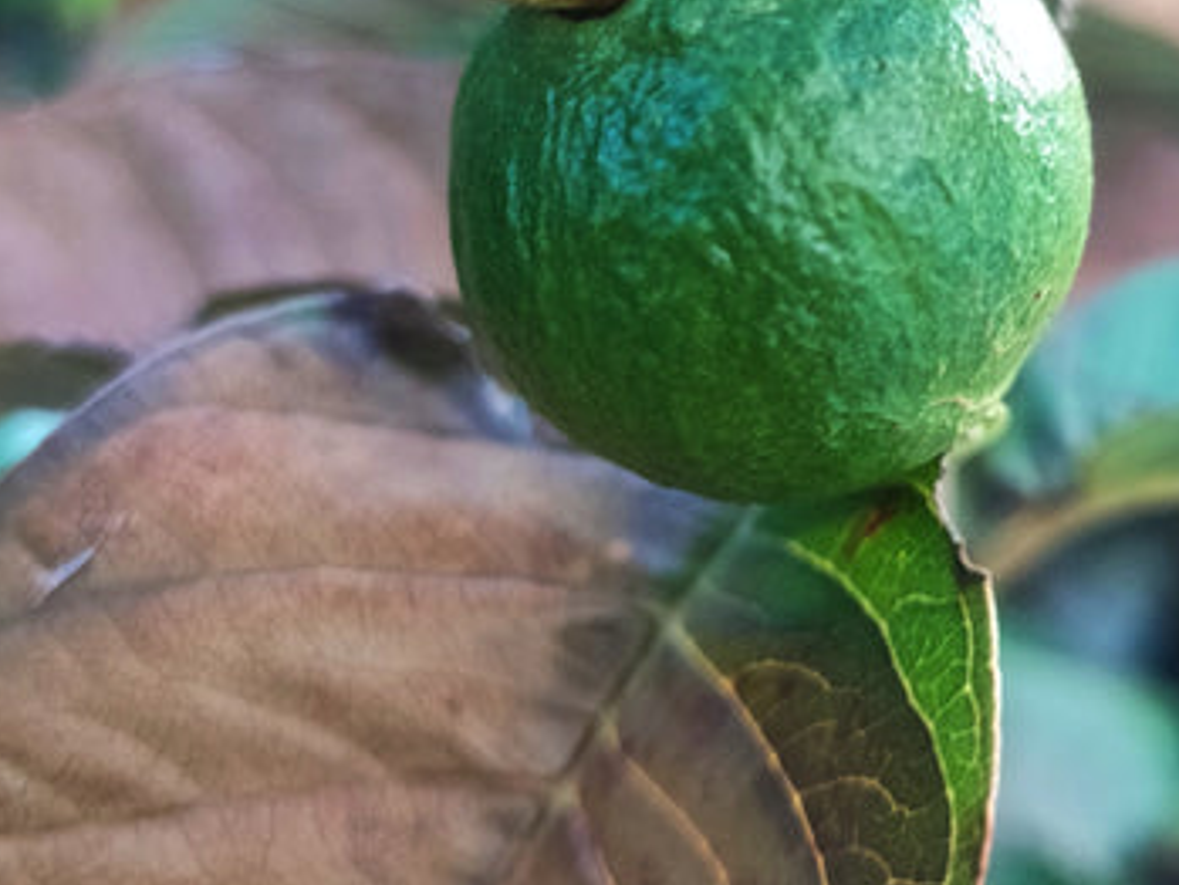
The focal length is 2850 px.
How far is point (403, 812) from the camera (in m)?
0.179
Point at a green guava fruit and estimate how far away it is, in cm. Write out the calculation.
Pixel: (778, 194)
Opposite edges: (501, 369), (1048, 25)
Apparent size = sqrt((1048 - 501)^2 + (369 - 25)^2) = 646 px
True size: about 3.5 cm
Distance = focal length * true size / apparent size = 2850 * 3.5 / 646 = 15.4 cm
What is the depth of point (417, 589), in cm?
18.3
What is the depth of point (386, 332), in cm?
19.0
